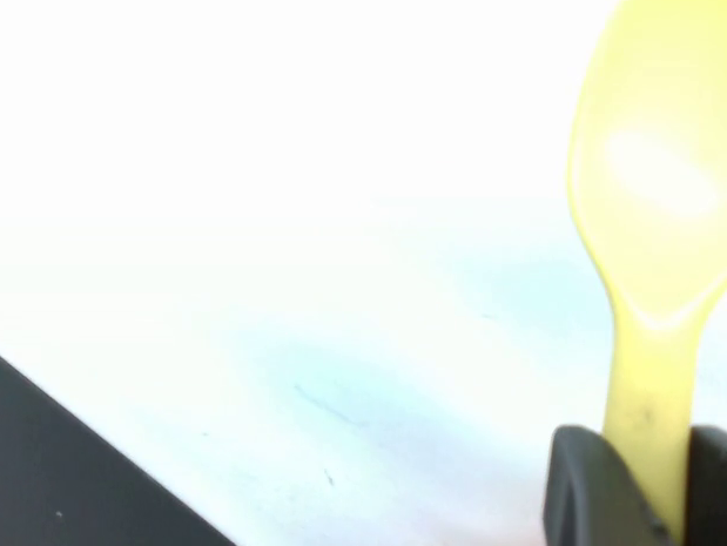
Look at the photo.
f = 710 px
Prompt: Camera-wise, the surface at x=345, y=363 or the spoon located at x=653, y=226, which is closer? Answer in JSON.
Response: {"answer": "spoon located at x=653, y=226"}

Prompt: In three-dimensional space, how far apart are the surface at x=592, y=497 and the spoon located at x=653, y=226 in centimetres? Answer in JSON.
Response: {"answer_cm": 5.4}

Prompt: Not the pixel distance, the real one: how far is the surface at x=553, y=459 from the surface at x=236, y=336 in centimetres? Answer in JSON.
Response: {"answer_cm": 21.6}

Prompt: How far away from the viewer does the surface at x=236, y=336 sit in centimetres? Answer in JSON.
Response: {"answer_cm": 31.1}

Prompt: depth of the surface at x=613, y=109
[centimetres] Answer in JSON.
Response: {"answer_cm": 12.7}

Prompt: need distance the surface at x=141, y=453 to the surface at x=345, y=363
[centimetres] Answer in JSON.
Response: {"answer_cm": 14.6}

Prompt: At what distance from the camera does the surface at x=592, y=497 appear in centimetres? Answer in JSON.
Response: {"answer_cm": 9.1}

